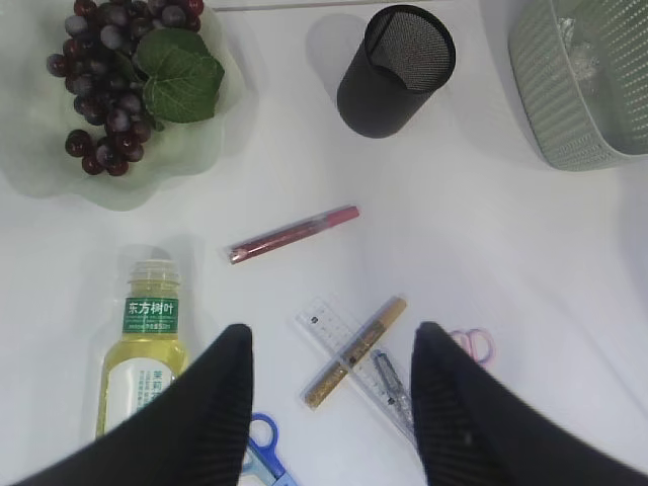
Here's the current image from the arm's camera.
Operator: Is the bottle at 149,356 less than 42 centimetres from the gripper's fingertips? True or false?
Robot: True
Operator: What forward distance along the tool axis separates the fingertips from the scissors at 471,341?
Robot: 32.0 centimetres
Operator: Give the straight-line distance between the plate at 38,115 and the tool tip.
Robot: 42.9 centimetres
Operator: How far must I translate sideways so my jaws align with the gold glue pen at 354,351?
Robot: Right 2.4 centimetres
Operator: Would the gold glue pen at 354,351 remain out ahead of the end effector after it moves 59 centimetres forward? True or false?
Robot: False
Operator: Estimate how far the scissors at 471,341 sits to the left or right of the gripper tips.
Robot: Right 14.0 centimetres
